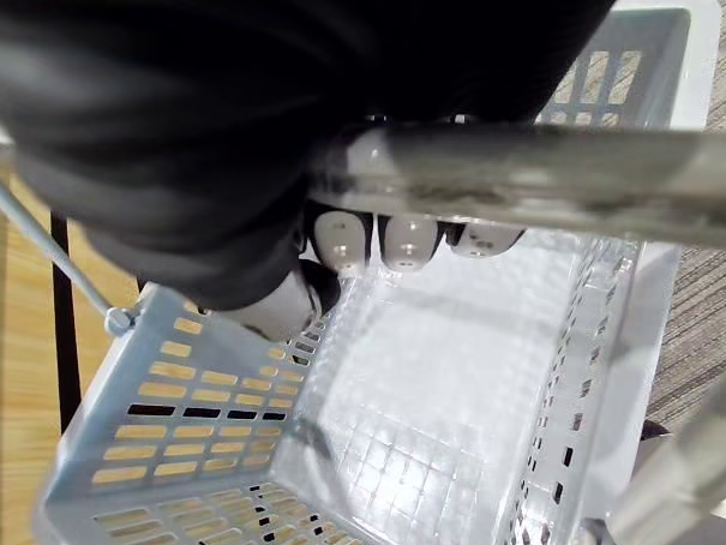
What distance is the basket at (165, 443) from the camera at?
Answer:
about 0.247m
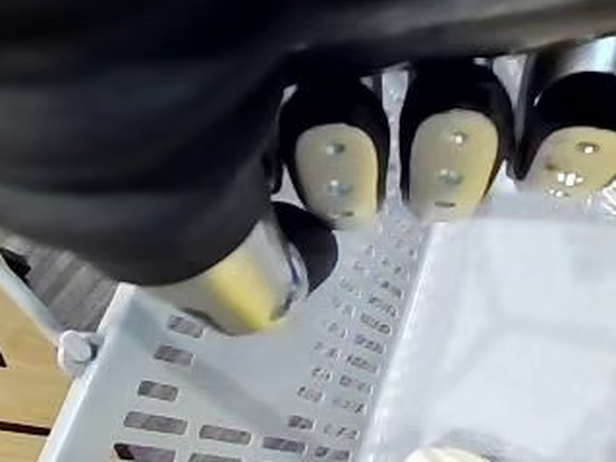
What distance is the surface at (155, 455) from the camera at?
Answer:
about 0.254m
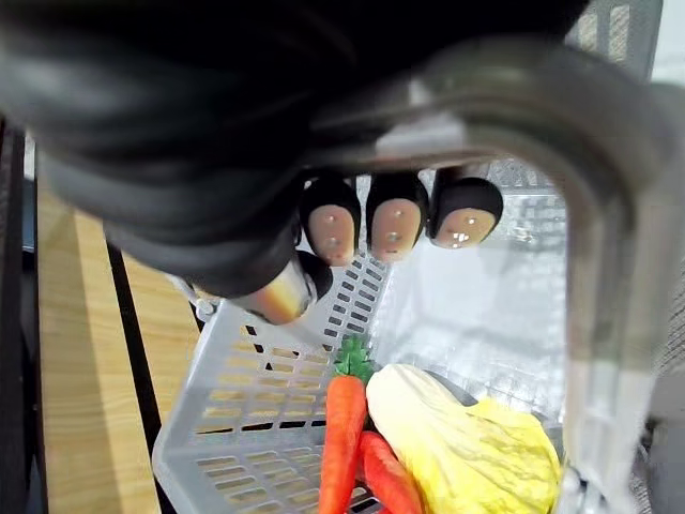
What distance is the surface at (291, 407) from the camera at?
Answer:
about 0.294m
